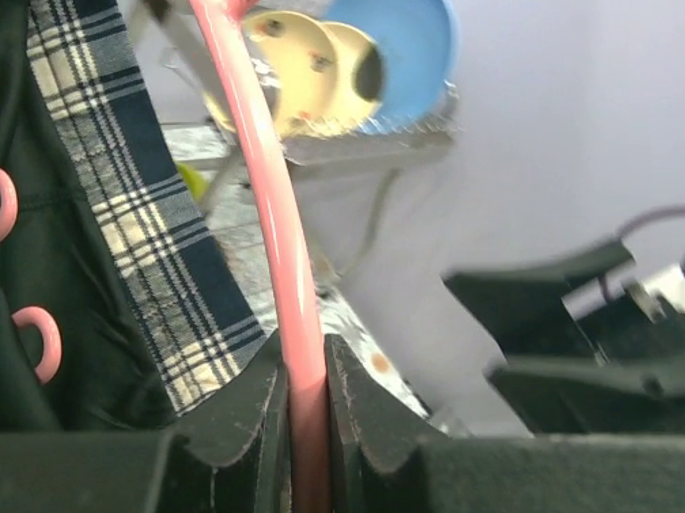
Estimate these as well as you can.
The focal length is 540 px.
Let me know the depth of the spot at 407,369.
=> 103.5 cm.
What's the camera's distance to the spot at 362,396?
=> 9.3 cm.
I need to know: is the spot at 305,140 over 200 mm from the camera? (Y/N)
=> Y.
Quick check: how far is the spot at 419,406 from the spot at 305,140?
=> 61.0 cm.
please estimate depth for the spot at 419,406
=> 97.1 cm.
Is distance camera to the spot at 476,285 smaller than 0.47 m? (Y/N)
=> Y.
